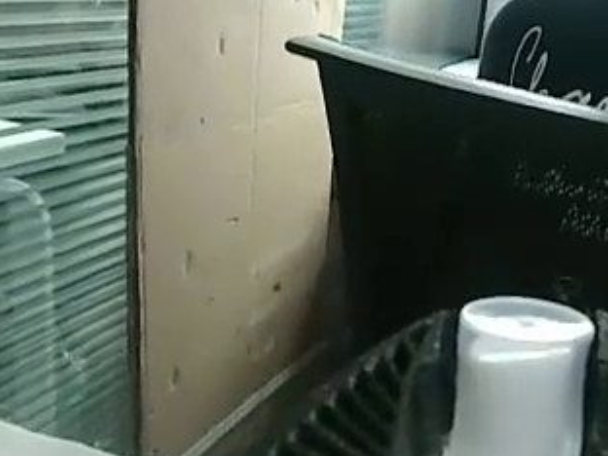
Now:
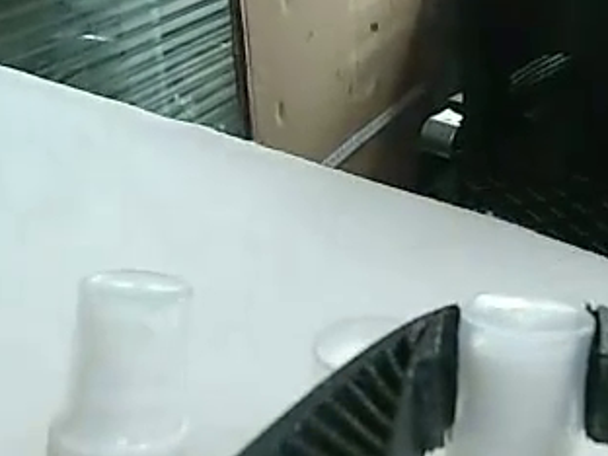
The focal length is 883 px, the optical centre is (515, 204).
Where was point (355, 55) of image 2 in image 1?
[256, 315]
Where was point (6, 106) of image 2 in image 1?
out of view
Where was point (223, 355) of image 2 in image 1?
out of view
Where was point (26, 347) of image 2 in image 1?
out of view
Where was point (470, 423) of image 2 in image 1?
moved
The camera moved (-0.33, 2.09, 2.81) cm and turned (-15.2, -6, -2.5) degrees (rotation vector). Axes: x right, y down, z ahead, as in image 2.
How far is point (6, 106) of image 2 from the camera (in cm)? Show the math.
Match in image 1: out of view, so can't triangulate
Estimated depth: about 45.9 cm
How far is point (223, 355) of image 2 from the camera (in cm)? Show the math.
Match in image 1: out of view, so can't triangulate
Estimated depth: about 33.3 cm
